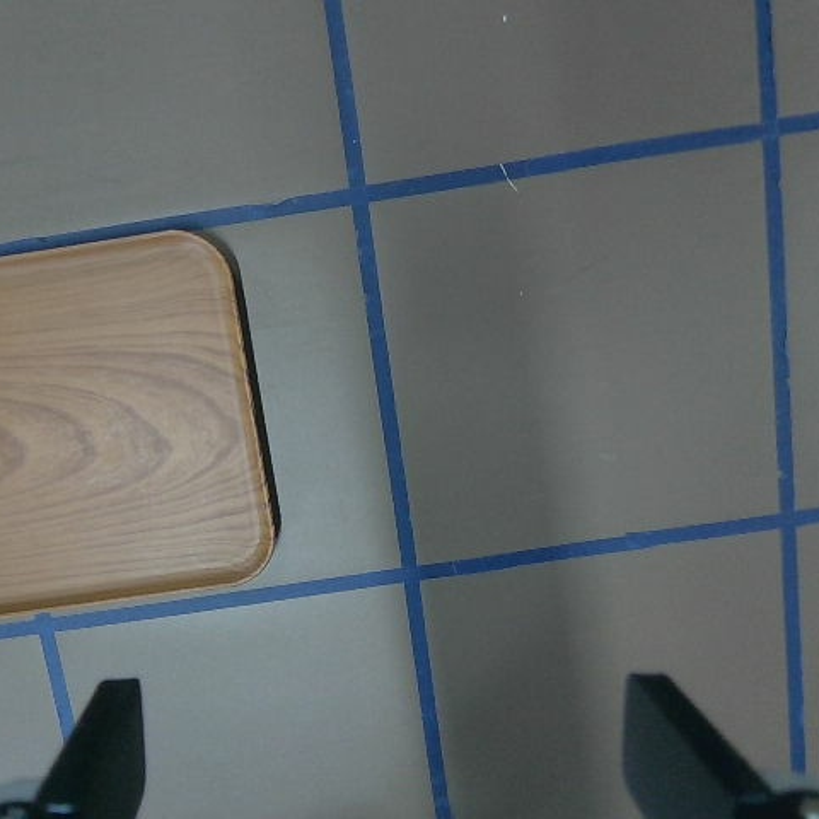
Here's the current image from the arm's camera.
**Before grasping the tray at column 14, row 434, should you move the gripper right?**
no

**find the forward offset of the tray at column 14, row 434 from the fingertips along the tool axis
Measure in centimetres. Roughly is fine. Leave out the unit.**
34

